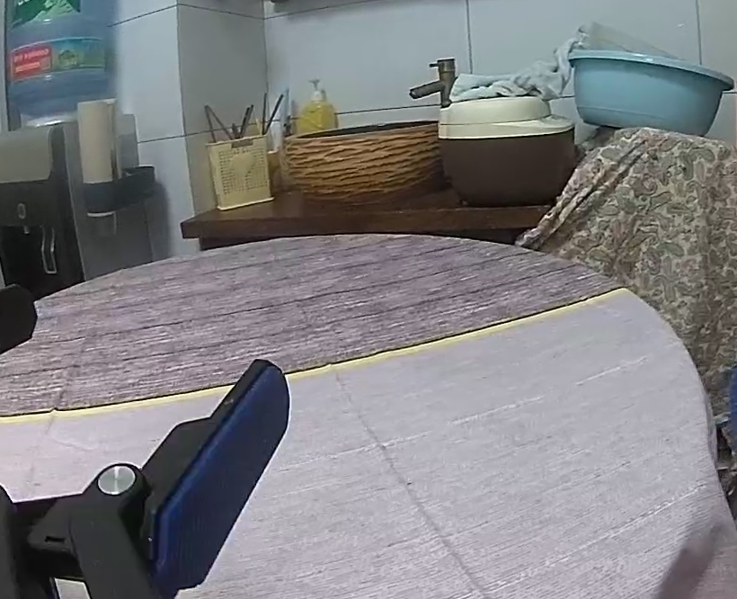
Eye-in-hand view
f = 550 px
> Quick one: depth of pixel [300, 316]? Answer in cm.
56.2cm
> Estimate how far from the lens pixel [363, 198] is. Answer in cm.
107.2cm
> is the camera less than 30cm away from pixel [679, 564]
yes
